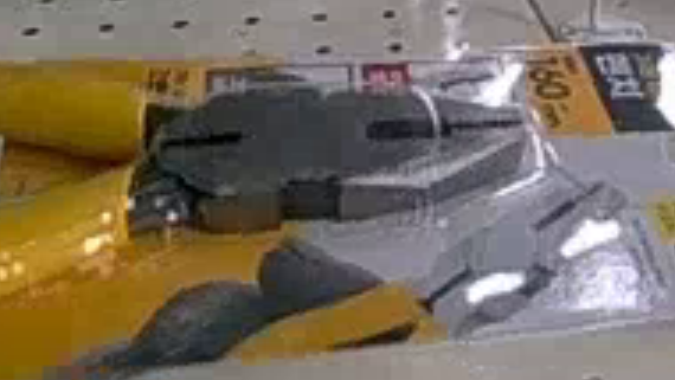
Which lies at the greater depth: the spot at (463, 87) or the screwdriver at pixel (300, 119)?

This photo doesn't show any screwdriver.

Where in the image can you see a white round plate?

I can't find the white round plate in this picture.

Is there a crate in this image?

No.

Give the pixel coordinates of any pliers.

(87, 204)

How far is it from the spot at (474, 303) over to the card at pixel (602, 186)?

34 millimeters.

